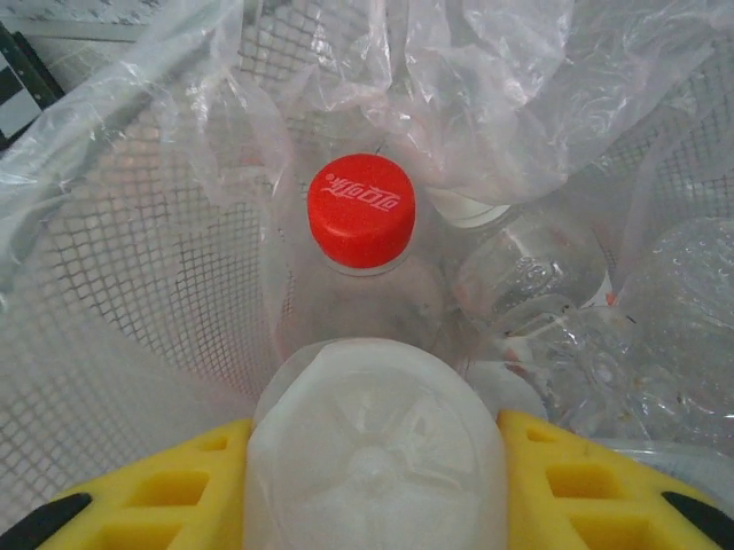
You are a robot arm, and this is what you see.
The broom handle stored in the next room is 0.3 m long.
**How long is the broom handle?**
The broom handle is 0.3 m long.

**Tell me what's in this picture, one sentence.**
A gripper with yellow fingers holds a whitish plastic container over a mesh bin lined with a clear bag that has empty plastic bottles in it.

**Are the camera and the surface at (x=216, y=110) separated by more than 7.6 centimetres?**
Yep

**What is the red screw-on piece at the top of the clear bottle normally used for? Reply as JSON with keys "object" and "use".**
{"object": "bottle cap", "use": "sealing the bottle so the drink doesn't spill or go flat"}

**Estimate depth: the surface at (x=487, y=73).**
10.6 centimetres

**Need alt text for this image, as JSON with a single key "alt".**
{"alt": "Wrist-camera view of a yellow gripper holding a plastic container above a lined mesh bin of clear plastic bottles"}

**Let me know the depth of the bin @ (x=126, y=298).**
11.1 centimetres

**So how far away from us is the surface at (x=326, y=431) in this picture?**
6.8 centimetres

